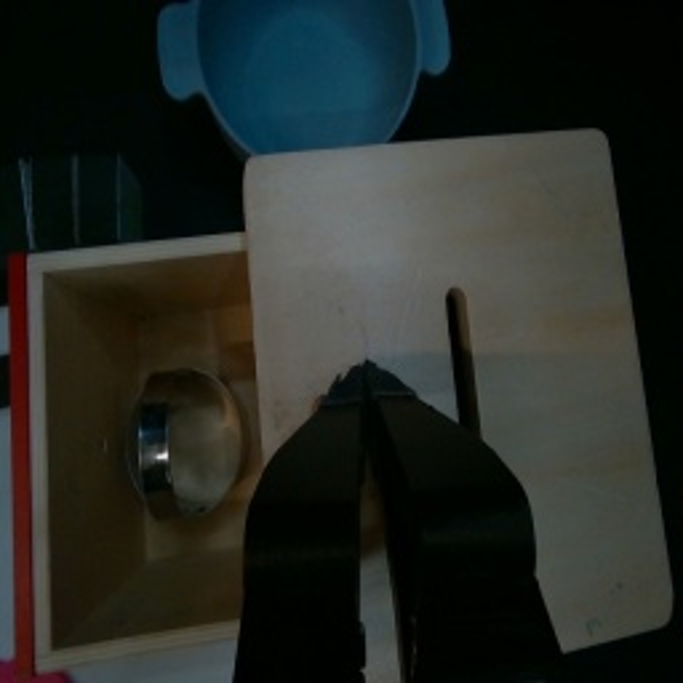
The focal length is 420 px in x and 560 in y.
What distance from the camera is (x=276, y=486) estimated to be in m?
0.08

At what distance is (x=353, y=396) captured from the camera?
4.56 inches

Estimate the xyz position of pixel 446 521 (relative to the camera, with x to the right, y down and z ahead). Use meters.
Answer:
(0.019, 0.023, 0.071)

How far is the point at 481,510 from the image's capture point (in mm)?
72

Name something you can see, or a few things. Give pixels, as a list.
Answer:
- wooden box (508,268)
- round metal cutter (188,441)
- blue-grey bowl (300,68)

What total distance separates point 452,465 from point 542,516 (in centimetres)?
7.7

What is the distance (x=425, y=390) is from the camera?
0.14 metres

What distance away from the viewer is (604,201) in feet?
0.49

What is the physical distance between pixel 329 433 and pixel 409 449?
19mm

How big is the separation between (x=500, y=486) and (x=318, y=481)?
33 millimetres

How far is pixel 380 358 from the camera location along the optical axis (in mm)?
137

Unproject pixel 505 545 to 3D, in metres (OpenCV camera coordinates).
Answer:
(0.029, 0.026, 0.071)

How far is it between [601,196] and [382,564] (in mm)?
125

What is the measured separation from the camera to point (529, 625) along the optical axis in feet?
0.22

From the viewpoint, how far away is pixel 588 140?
152 millimetres
